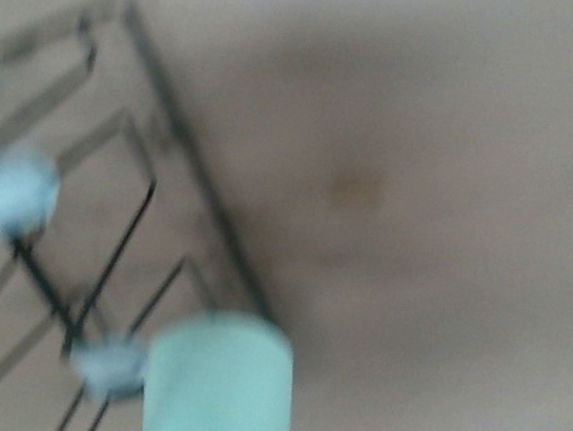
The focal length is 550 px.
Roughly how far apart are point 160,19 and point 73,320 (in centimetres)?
20.1

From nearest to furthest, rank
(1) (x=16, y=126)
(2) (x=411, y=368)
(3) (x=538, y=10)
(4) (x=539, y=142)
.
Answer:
1. (3) (x=538, y=10)
2. (4) (x=539, y=142)
3. (1) (x=16, y=126)
4. (2) (x=411, y=368)

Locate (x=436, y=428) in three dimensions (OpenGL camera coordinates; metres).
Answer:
(0.106, -0.151, -0.376)

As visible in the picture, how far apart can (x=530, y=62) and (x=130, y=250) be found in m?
0.25

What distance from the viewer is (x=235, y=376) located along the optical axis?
8.66 inches

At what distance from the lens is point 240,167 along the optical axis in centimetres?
31.4

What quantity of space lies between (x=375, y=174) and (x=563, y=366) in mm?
182

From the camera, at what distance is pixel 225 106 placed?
0.988ft

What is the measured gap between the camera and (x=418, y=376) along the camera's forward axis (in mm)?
359

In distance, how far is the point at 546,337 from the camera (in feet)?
1.11

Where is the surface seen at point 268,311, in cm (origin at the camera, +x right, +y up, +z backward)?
(-1.1, -6.2, -34.9)

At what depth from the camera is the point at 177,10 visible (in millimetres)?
285

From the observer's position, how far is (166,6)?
285 millimetres

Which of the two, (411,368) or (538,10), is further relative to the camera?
(411,368)

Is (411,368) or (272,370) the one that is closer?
(272,370)

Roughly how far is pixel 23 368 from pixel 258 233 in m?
0.20

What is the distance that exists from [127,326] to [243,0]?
0.701 ft

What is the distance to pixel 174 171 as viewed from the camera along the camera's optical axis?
31.8cm

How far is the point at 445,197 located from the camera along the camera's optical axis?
0.31m

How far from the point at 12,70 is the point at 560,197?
0.31 m

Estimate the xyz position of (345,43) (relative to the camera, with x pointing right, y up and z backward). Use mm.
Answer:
(30, 86, -283)

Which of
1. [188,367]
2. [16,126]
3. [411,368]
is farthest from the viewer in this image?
[411,368]
